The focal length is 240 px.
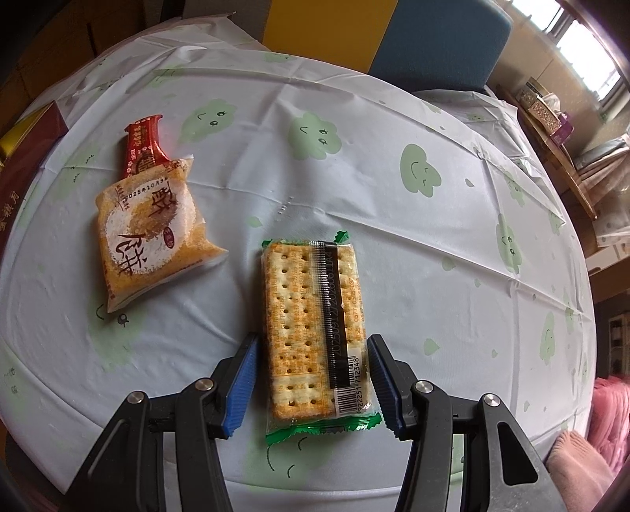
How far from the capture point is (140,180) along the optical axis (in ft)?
0.355

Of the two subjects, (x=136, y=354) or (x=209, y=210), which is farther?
(x=209, y=210)

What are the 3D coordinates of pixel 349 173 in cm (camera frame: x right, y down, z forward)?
(2.7, -7.4, 16.6)

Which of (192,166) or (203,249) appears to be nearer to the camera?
(203,249)

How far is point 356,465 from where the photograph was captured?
0.102 m

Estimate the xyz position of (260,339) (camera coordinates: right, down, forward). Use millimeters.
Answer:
(-26, 32, 114)

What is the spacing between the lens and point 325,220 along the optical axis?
148 millimetres

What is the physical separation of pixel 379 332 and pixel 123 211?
0.527ft

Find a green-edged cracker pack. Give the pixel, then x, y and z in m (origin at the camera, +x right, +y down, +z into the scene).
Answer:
(311, 327), at (-0.001, 0.024, 0.109)

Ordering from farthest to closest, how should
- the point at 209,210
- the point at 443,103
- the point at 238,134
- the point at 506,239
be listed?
the point at 443,103, the point at 506,239, the point at 238,134, the point at 209,210

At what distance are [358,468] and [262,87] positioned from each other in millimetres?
316

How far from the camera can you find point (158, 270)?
99 millimetres

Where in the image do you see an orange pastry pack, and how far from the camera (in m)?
(150, 236), 0.099 m

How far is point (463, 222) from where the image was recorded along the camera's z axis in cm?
17.8

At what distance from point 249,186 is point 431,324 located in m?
0.147

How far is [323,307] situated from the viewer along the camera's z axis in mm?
113

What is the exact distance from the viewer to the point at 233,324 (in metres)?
0.117

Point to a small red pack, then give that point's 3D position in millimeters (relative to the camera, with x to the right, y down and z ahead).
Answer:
[144,146], at (-121, -92, 123)

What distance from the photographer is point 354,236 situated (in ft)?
0.488

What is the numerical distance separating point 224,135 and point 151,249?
11.2cm

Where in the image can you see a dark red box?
(24, 158)
